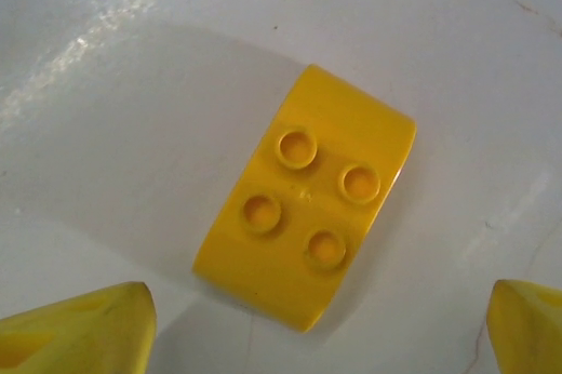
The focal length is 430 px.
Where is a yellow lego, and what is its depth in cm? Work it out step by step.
Position in the image: (281, 245)
Edges: (249, 302), (366, 94)
Size in the image = √((366 − 249)² + (302 − 94)²) = 239 px
Physical size ≈ 5.7 cm
Depth = focal length × physical size / size in the image = 430 × 5.7 / 239 = 10.3 cm
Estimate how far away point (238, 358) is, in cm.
11.0
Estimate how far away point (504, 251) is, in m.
0.117
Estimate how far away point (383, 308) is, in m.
0.113
